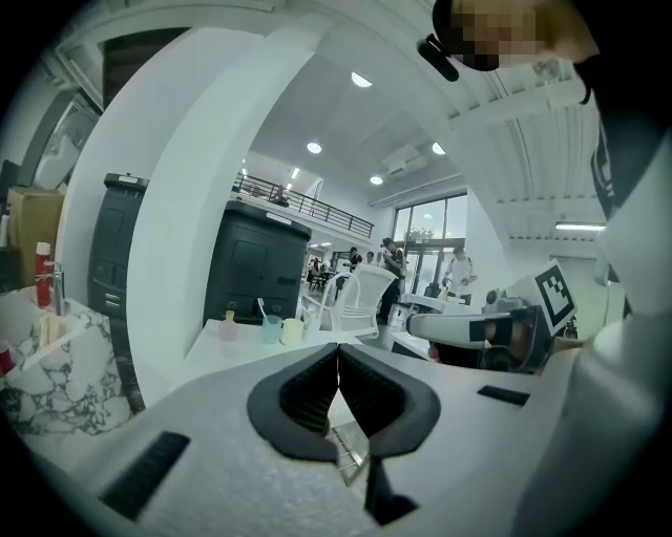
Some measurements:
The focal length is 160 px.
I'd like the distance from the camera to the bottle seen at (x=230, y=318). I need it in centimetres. 51
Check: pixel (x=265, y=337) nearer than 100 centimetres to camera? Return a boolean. True
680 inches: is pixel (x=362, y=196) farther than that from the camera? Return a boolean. False
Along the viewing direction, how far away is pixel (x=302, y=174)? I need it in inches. 228
